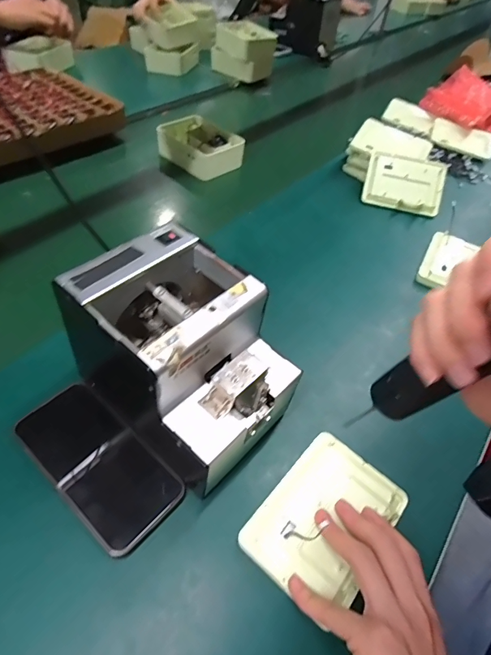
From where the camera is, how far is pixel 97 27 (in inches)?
80.26

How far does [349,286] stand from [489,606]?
40.5cm

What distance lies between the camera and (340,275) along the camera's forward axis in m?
0.58

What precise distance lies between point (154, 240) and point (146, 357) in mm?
126

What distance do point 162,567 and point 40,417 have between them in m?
0.17

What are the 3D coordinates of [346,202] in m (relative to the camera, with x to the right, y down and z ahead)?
(0.179, -0.221, 0.716)

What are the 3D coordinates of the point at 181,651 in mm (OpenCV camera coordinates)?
(-46, 233, 291)

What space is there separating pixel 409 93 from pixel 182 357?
5.611ft

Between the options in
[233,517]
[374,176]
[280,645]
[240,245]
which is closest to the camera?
[280,645]

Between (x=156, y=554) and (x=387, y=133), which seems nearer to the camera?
(x=156, y=554)

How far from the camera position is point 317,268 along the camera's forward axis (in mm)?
582

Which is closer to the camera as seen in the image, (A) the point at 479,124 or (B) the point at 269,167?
(A) the point at 479,124

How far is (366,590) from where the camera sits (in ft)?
0.94

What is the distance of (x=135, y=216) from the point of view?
682 mm

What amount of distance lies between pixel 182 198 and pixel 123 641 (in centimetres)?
63.7

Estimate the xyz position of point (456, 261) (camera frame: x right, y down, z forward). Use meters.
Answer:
(0.318, -0.100, 0.611)

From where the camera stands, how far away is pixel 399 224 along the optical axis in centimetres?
70.2

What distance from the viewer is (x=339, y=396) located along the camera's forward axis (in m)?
0.45

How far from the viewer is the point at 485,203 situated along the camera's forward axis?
759 millimetres

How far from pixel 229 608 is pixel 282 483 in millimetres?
104

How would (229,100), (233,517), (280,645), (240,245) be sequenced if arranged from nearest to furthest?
(280,645), (233,517), (240,245), (229,100)

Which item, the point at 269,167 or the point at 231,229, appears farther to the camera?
the point at 269,167

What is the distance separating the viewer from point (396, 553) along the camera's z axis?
31.2 centimetres
